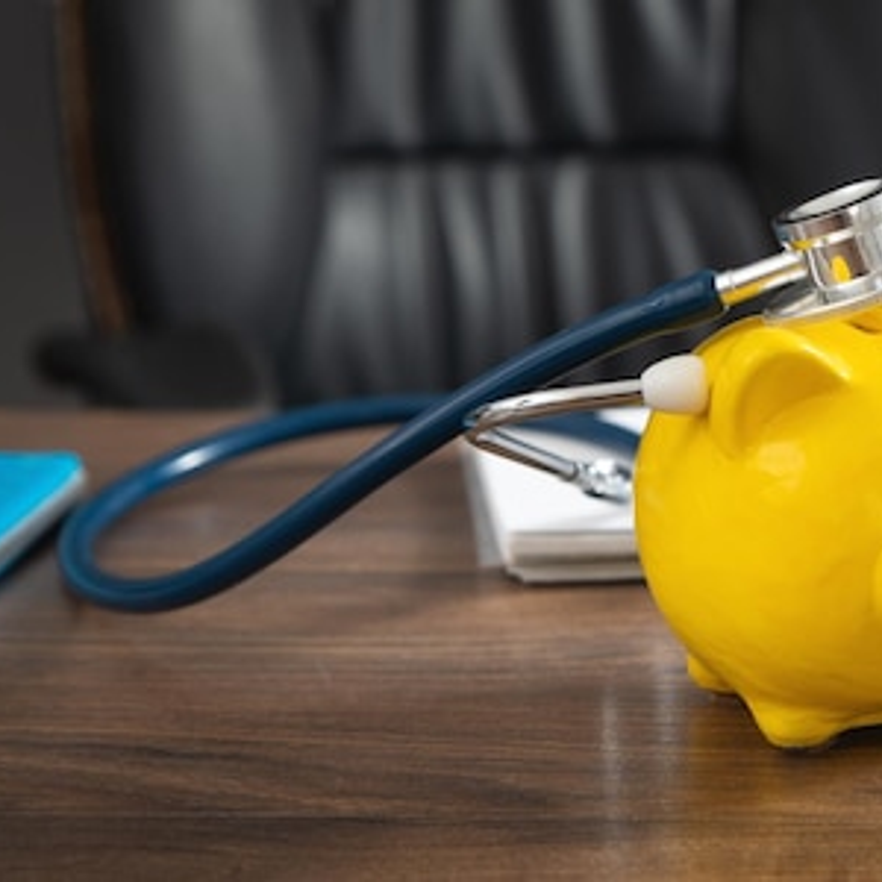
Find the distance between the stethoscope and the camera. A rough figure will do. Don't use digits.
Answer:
six hundred sixty millimetres
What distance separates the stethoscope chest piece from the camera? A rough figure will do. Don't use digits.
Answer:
six hundred thirty-nine millimetres
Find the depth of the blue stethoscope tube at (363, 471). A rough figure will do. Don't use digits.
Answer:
seven hundred fifteen millimetres
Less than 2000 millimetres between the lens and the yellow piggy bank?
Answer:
yes
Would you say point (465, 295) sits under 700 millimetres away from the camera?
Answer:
no
